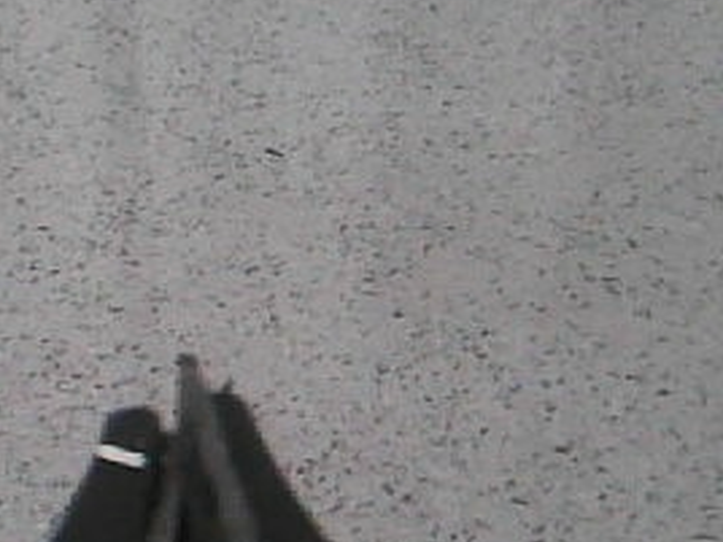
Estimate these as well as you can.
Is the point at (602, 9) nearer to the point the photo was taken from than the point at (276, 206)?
no
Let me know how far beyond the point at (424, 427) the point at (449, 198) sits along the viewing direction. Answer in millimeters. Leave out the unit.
63
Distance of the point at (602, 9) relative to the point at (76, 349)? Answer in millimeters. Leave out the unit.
224
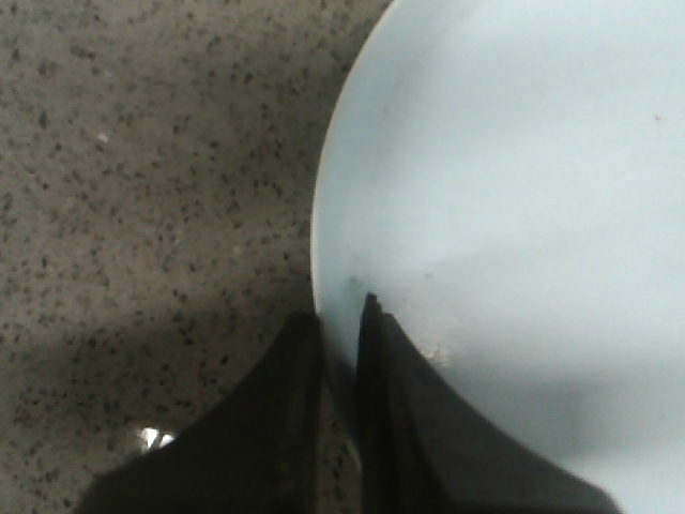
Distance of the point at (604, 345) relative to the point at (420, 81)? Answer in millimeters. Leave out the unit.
83
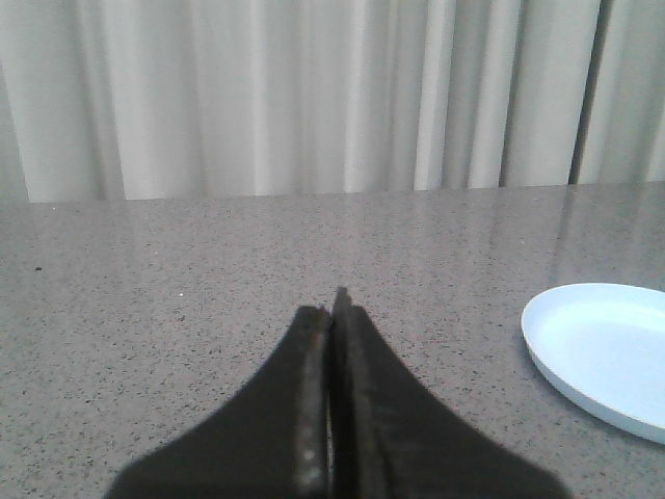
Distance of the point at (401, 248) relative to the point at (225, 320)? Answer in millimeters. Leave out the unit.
225
